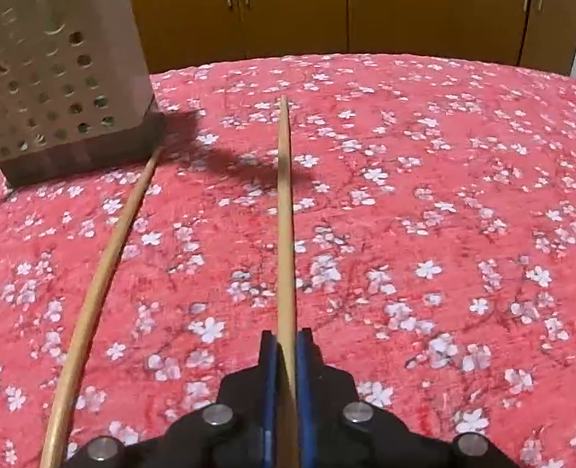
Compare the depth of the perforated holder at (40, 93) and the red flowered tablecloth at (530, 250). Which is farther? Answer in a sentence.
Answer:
Measured from the camera, the farther of the perforated holder at (40, 93) and the red flowered tablecloth at (530, 250) is the perforated holder.
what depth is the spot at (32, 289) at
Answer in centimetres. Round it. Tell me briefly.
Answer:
The spot at (32, 289) is at a depth of 15 cm.
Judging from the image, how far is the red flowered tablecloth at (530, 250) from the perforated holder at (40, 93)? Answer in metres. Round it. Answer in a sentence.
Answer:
Measured in 3D, the distance from the red flowered tablecloth at (530, 250) to the perforated holder at (40, 93) is 0.28 m.
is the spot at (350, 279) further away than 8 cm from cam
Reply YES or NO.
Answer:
YES
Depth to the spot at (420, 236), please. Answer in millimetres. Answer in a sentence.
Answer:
Relative to the camera, the spot at (420, 236) sits at a depth of 161 mm.
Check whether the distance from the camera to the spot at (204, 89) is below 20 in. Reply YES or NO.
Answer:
YES
